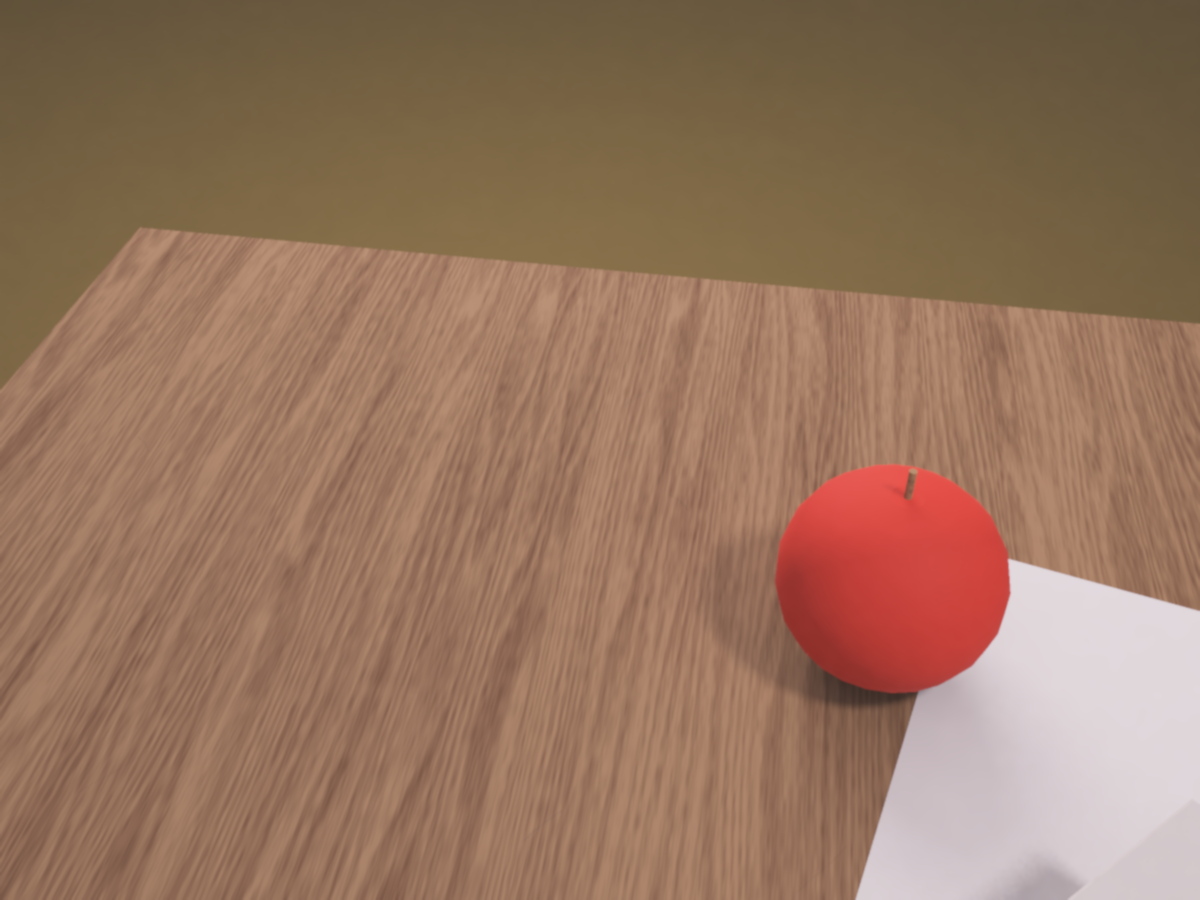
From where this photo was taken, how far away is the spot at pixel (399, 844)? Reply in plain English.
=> Measured from the camera, the spot at pixel (399, 844) is 14.8 inches away.
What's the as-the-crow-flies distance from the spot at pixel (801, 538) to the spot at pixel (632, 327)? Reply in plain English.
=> The distance from the spot at pixel (801, 538) to the spot at pixel (632, 327) is 8.1 inches.
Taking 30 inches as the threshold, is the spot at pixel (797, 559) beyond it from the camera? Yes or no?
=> no
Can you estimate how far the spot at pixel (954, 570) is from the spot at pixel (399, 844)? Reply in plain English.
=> As the crow flies, the spot at pixel (399, 844) to the spot at pixel (954, 570) is 7.0 inches.
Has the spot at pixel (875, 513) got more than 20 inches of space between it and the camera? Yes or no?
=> no
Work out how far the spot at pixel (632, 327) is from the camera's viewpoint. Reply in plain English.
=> The spot at pixel (632, 327) lies at roughly 23.1 inches from the camera.
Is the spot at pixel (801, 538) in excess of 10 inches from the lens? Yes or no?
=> yes
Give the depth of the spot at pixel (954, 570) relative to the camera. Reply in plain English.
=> Seen from the camera, the spot at pixel (954, 570) lies at a depth of 15.1 inches.
